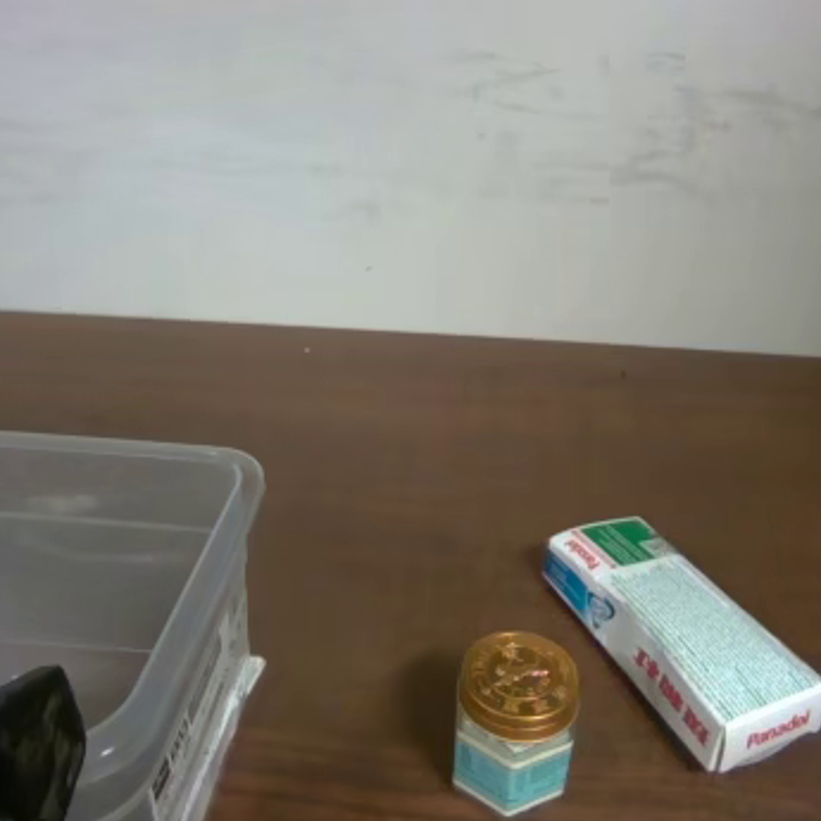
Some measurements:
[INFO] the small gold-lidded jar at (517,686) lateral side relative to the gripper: right
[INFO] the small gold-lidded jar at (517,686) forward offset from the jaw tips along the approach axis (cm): 12.0
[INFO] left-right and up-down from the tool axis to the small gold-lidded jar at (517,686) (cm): 2.1 to the right, 10.8 down
